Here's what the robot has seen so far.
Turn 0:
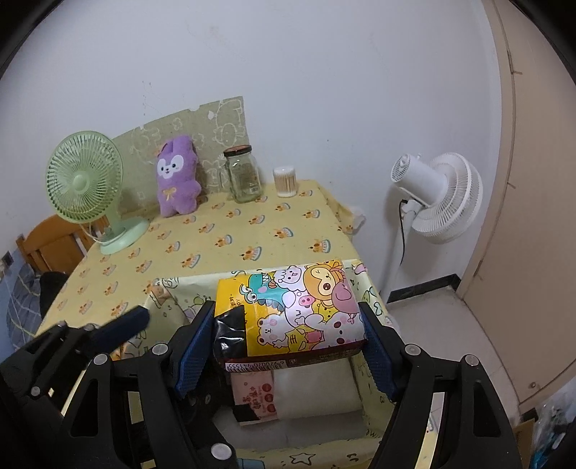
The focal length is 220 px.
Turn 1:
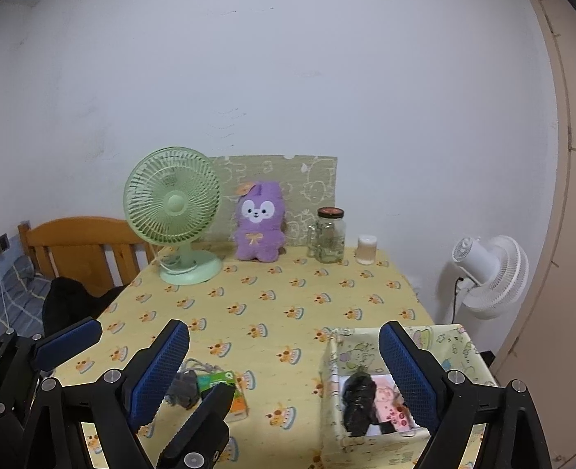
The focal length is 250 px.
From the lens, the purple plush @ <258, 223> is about 666 mm away.
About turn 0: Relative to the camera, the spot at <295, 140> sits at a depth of 584 mm.
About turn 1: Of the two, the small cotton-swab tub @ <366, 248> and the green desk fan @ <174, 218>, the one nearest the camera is the green desk fan.
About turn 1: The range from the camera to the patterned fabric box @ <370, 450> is 150 mm.
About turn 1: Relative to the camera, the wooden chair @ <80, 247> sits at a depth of 775 mm.
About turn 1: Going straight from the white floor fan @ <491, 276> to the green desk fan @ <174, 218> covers 881 mm.
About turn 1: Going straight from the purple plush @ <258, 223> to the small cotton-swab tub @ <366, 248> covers 301 mm.
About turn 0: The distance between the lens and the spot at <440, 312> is 971 mm.
